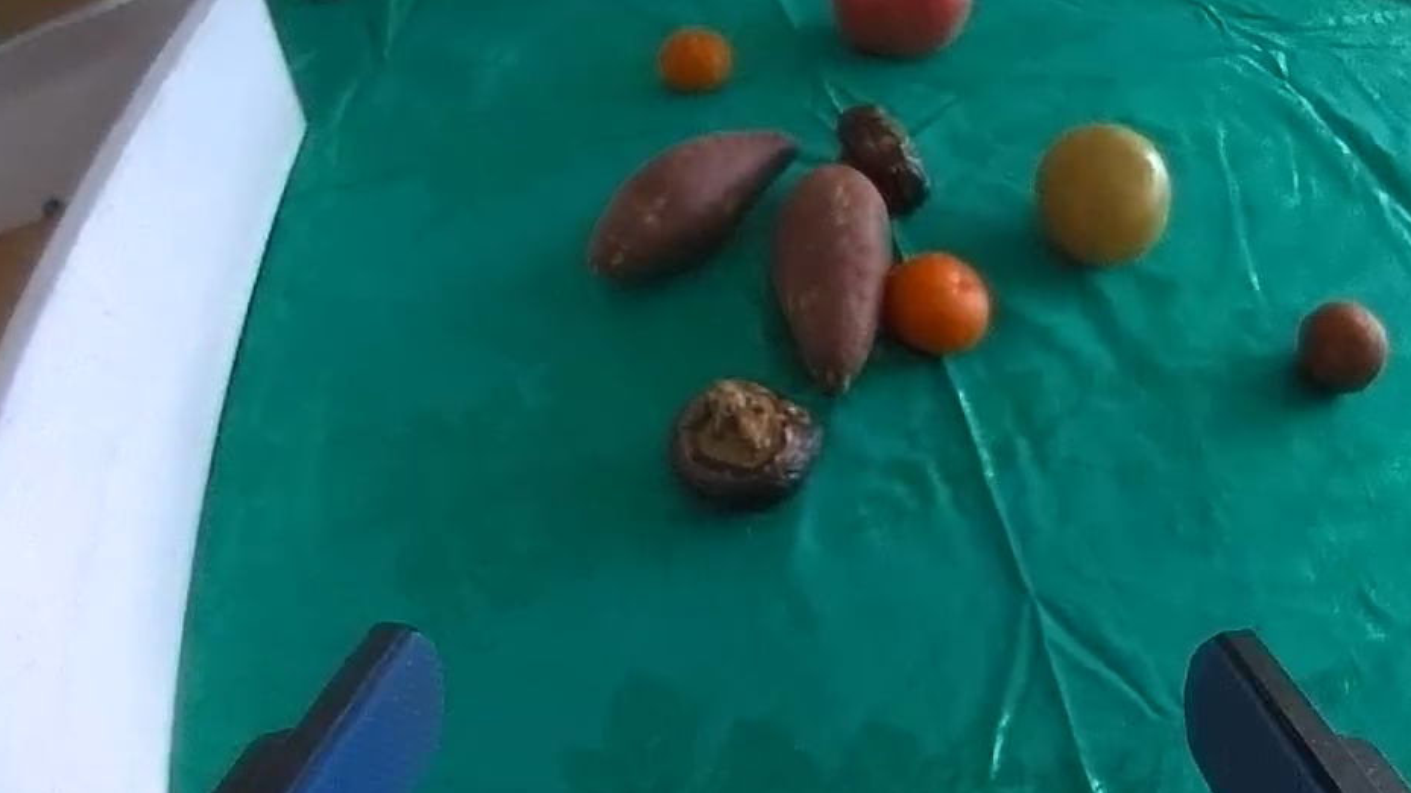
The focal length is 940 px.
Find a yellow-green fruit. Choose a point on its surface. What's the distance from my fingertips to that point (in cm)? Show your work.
Where the fingertips would meet: at (803, 613), depth ≈ 13.1 cm
Yellow-green fruit: at (1101, 178), depth ≈ 30.8 cm
Ahead = object depth − fingertip depth = 30.8 − 13.1 = 17.7 cm
Right of the fingertips ≈ 10.2 cm
Down from the fingertips ≈ -10.0 cm
Distance = √(ahead² + right² + down²) = √(17.7² + 10.2² + (-10.0)²) = 22.7 cm
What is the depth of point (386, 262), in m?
0.34
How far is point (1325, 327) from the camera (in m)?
0.28
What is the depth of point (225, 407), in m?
0.29
